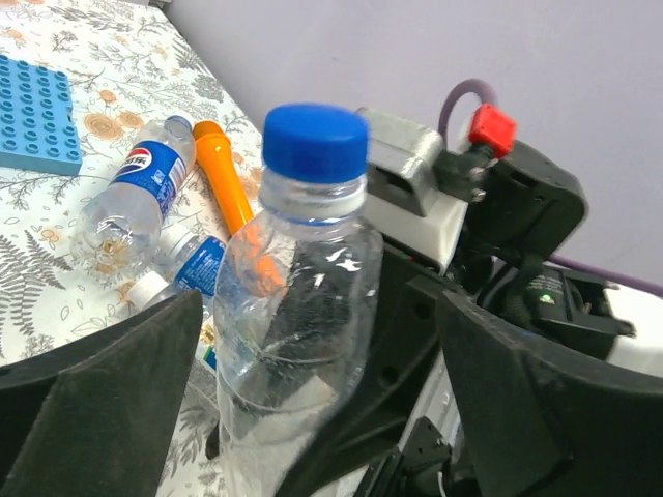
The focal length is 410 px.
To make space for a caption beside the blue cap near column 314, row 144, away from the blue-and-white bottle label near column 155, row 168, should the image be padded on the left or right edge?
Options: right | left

right

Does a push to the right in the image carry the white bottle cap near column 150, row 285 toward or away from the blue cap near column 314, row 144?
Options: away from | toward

toward

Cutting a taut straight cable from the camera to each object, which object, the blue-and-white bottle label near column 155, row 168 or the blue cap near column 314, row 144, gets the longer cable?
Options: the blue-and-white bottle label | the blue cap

the blue-and-white bottle label

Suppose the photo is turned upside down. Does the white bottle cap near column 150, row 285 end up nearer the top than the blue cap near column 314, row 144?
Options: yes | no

yes

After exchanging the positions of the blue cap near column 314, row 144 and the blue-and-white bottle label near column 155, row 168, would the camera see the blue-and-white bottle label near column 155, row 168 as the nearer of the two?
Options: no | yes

yes

